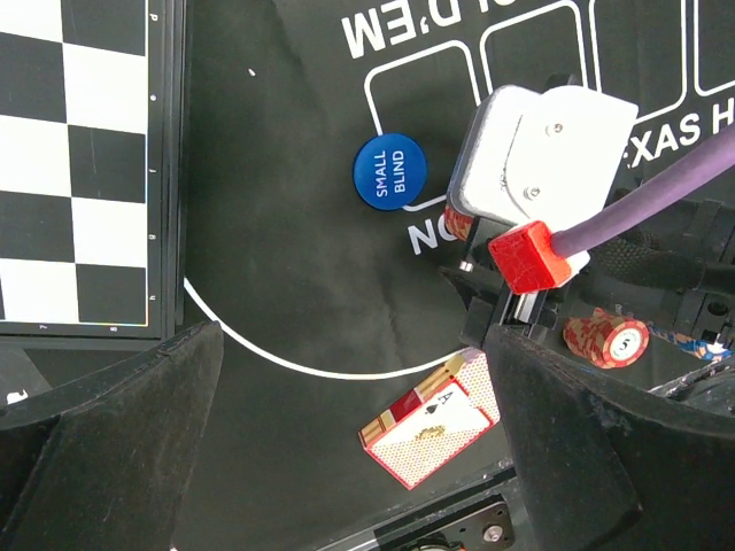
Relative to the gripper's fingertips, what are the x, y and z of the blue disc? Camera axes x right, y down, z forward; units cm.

(2.1, -8.7, 14.4)

